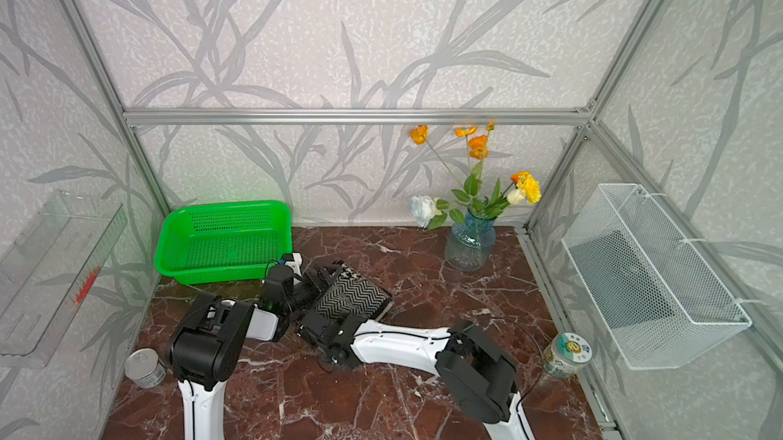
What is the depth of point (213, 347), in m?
0.551
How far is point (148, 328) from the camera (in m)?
0.999
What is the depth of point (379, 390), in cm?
89.0
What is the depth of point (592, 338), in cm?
99.7
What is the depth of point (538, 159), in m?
1.096
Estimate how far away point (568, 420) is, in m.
0.848
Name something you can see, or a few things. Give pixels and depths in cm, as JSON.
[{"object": "artificial flowers bouquet", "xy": [482, 196], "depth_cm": 98.4}, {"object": "blue glass vase", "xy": [469, 243], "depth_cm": 103.2}, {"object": "white wire mesh basket", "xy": [611, 241], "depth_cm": 94.3}]
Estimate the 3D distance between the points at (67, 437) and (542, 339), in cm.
113.1
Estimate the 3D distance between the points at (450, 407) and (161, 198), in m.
0.997
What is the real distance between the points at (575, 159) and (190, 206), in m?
1.152
